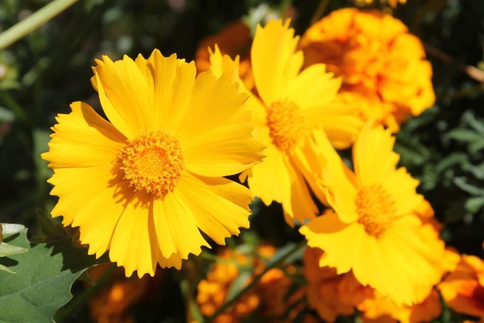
> How wide must the gripper open to fit around the flower disc floret seen at <153, 162>? Answer in inches. Answer in JSON.
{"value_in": 0.6}
> From this photo, how wide is the yellow daisy-like flower seen at <154, 162>? Answer in inches. Answer in JSON.
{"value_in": 1.9}
> Give me the range from the camera to the flower disc floret seen at <153, 162>. Answer in inches. Answer in JSON.
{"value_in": 6.9}
> What distance is there between the yellow petal seen at <337, 180> and the flower disc floret seen at <153, 162>? Answer in inches. Answer in JSON.
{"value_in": 2.0}
> What's the range from the camera to the yellow petal seen at <337, 180>? Answer in inches. Answer in JSON.
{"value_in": 7.8}
> How far away does the yellow daisy-like flower seen at <154, 162> sit from the point where this was shot? Answer in inches. Answer in JSON.
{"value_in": 6.9}
